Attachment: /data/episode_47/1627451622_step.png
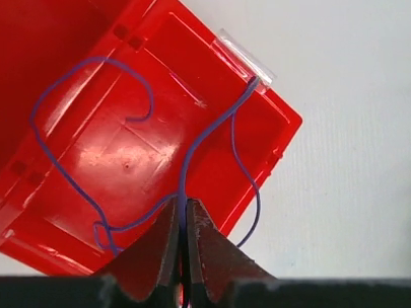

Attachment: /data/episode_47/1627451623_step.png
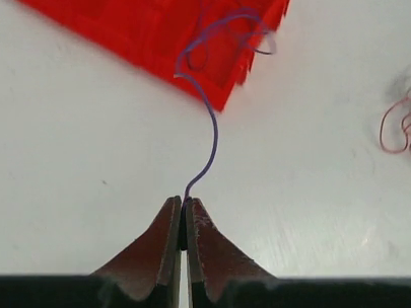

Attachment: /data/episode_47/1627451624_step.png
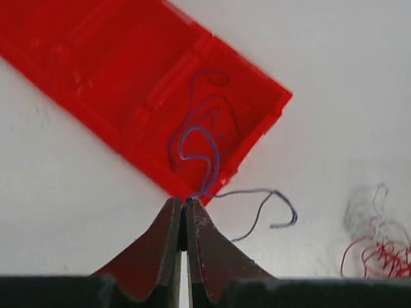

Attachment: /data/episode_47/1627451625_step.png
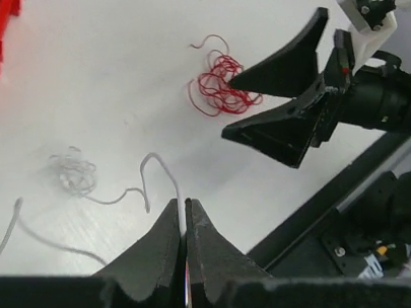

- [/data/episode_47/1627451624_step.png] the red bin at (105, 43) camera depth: 50 cm
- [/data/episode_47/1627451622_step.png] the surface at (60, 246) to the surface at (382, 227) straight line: 31 cm
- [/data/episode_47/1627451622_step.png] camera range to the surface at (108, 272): 8 cm
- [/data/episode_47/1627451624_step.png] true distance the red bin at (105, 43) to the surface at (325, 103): 31 cm
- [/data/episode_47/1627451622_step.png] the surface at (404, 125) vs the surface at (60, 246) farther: the surface at (404, 125)
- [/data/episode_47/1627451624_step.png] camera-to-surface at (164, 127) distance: 51 cm
